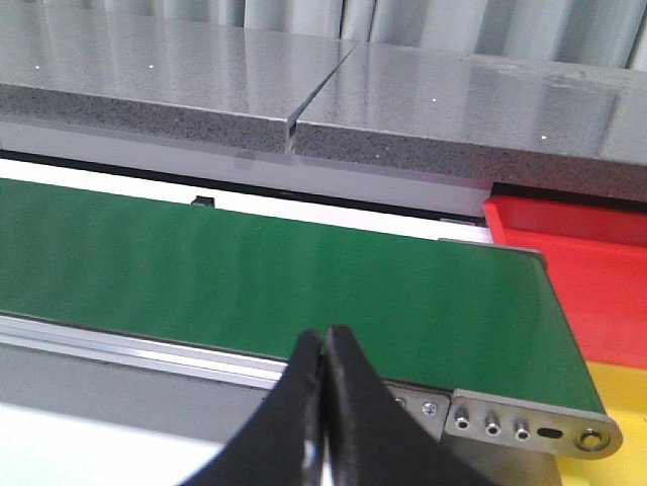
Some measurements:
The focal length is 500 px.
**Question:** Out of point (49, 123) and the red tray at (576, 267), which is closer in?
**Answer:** The red tray at (576, 267).

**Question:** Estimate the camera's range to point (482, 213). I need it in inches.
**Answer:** 21.7 inches.

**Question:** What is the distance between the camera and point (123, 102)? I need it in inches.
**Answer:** 21.4 inches.

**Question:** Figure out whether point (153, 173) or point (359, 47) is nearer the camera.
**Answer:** Point (153, 173).

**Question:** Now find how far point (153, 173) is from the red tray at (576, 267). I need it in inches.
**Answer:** 18.6 inches.

